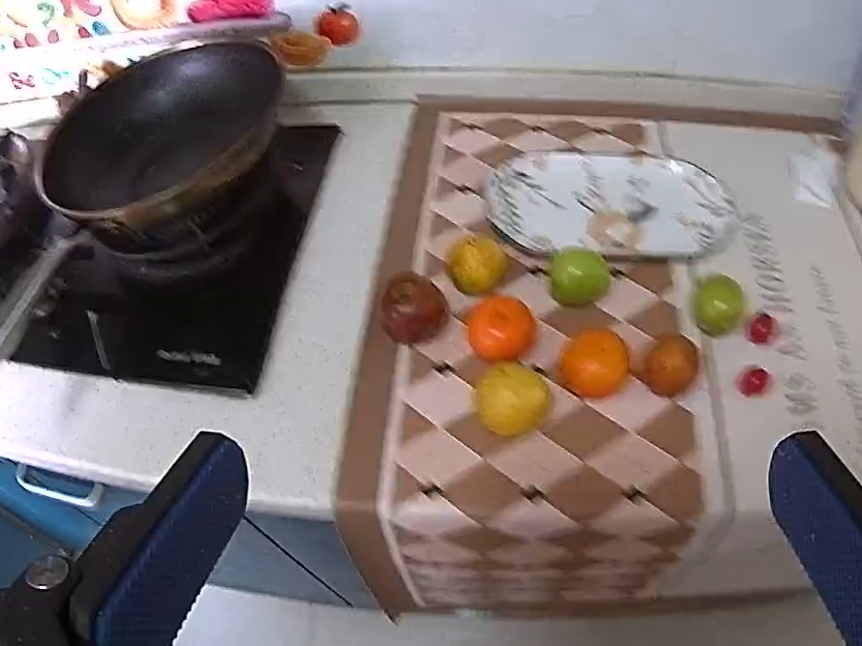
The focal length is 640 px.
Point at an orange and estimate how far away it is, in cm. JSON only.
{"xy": [499, 324], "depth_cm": 56.1}
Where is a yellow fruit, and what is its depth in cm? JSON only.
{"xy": [510, 399], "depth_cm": 50.4}
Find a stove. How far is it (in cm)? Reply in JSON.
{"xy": [205, 329], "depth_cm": 59.6}
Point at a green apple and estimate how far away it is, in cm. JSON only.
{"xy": [580, 272], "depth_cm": 59.5}
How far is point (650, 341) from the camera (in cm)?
60.0
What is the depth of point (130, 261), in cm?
61.2
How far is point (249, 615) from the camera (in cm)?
105.7
